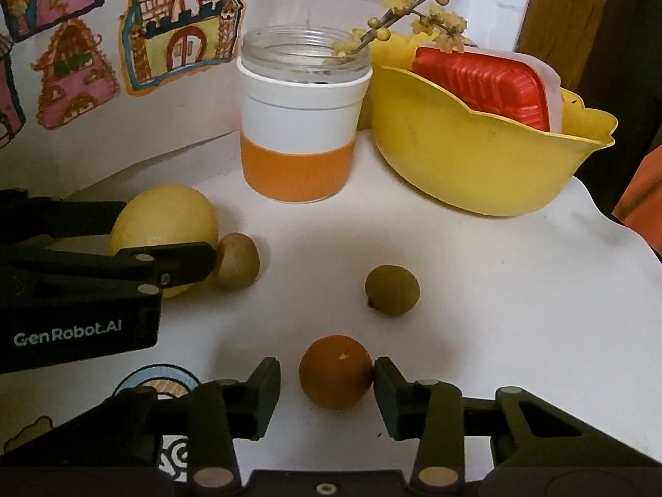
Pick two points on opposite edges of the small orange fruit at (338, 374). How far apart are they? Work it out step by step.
Actual span ≈ 2.8 cm
Endpoints: (307, 349), (364, 395)
Span in the image = √((364 - 307)² + (395 - 349)²) = 73 px
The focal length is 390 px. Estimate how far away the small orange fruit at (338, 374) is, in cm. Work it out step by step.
Distance = focal length × actual span / span in the image = 390 × 2.8 / 73 = 15.0 cm
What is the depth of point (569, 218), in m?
0.30
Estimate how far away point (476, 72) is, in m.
0.22
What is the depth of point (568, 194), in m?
0.32
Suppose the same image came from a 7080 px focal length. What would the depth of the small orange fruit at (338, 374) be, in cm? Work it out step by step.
Distance = focal length × actual span / span in the image = 7080 × 2.8 / 73 = 271.6 cm
